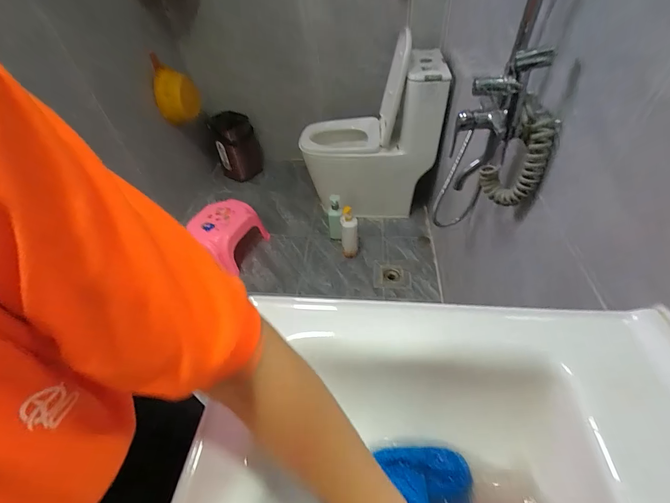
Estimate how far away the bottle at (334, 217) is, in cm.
152.9
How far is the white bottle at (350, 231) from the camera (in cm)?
146.0
